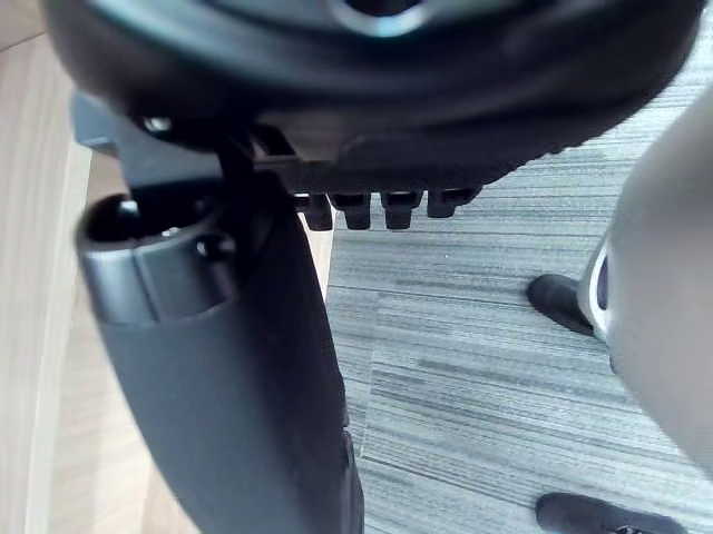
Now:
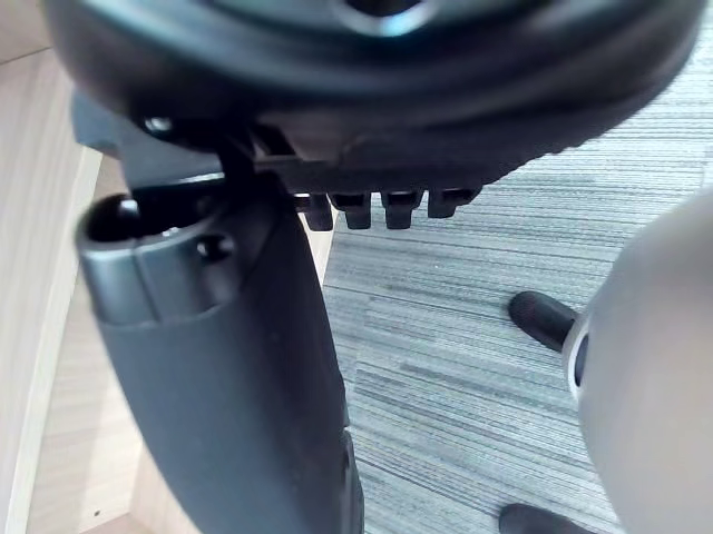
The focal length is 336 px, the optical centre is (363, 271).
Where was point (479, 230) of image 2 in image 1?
[489, 215]
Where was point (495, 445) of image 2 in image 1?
[525, 435]
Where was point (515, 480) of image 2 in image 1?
[548, 468]
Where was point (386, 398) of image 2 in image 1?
[405, 397]
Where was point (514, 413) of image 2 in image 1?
[541, 400]
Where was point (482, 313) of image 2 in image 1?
[500, 301]
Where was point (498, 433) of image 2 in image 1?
[527, 422]
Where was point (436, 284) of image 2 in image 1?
[448, 274]
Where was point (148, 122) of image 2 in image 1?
on the gripper
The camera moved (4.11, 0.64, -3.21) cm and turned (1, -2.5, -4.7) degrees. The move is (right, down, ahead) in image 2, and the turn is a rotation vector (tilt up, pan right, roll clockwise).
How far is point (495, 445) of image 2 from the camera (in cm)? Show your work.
Same point in image 1: (525, 435)
Lens distortion: small
Without the rotation = (525, 435) rotated by (-1, 2.5, 4.7) degrees = (530, 460)
Shift in x = 530 − 495 = 35 px
Pixels from centre = 530 − 363 = 167 px
Depth = (focal length × move right − pixels from centre × move ahead) ÷ shift = (336 × 4.11 − 167 × (-3.21)) ÷ 35 = (1380.96 − (-536.07)) ÷ 35 = 1917.03 ÷ 35 = 54.8 cm
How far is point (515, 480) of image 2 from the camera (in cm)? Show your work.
Same point in image 1: (548, 468)
Lens distortion: small
Without the rotation = (548, 468) rotated by (-1, 2.5, 4.7) degrees = (552, 497)
Shift in x = 552 − 515 = 37 px
Pixels from centre = 552 − 363 = 189 px
Depth = (focal length × move right − pixels from centre × move ahead) ÷ shift = (336 × 4.11 − 189 × (-3.21)) ÷ 37 = (1380.96 − (-606.69)) ÷ 37 = 1987.65 ÷ 37 = 53.7 cm
